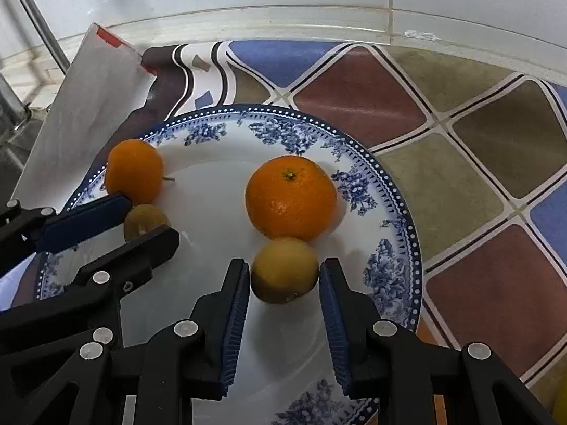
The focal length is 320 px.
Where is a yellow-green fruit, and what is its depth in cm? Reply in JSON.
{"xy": [283, 273], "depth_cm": 11.0}
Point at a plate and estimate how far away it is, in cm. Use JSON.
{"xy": [286, 414], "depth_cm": 10.2}
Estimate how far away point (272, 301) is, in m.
0.115
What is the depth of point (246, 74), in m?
0.222
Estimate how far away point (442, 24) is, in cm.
16.7
